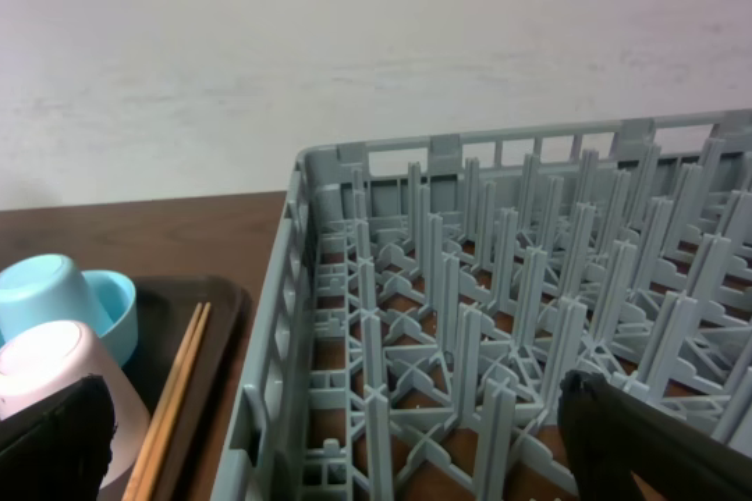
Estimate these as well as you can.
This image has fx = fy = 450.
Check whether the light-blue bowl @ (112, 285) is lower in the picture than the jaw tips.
no
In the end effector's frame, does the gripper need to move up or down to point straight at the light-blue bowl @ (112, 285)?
down
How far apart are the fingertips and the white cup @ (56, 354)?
0.209 meters
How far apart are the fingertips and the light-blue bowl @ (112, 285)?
0.329 meters
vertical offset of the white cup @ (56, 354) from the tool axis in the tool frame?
0.082 meters down
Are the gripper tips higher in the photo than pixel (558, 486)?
yes
